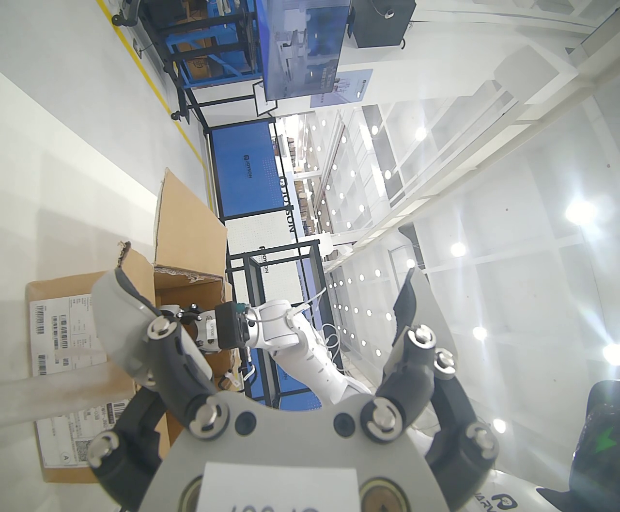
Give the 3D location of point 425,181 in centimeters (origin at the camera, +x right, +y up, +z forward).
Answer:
(240.2, 147.7, 424.1)

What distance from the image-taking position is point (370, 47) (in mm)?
3076

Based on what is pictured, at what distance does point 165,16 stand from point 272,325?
2647mm

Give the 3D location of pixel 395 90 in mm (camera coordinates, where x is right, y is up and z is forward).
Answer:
(1600, 2726, 3596)

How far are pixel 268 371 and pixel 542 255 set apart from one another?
16.669 ft

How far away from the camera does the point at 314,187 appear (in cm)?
511.3

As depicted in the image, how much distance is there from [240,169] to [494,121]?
4.537 meters

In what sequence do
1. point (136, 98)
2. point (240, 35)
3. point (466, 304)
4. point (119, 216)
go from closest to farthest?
1. point (119, 216)
2. point (136, 98)
3. point (240, 35)
4. point (466, 304)

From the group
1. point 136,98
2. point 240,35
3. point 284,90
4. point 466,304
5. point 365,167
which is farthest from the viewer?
point 365,167

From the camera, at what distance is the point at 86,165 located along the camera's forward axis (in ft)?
1.222

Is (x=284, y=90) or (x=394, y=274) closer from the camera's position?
(x=284, y=90)

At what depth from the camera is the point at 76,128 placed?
110.2 cm

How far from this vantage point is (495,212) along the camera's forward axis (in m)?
3.997

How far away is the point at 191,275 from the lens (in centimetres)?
38.6

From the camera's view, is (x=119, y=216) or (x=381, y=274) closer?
(x=119, y=216)

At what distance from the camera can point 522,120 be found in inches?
149.91

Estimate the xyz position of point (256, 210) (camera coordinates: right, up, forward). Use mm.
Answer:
(-598, 755, 3491)

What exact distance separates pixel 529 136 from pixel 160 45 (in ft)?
19.314

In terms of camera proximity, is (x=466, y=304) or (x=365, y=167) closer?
(x=466, y=304)

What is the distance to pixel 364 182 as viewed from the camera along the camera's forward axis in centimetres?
500.0

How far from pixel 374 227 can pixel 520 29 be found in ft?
12.741

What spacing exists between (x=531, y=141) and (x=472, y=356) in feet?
13.537

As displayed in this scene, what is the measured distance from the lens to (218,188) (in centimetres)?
351.4
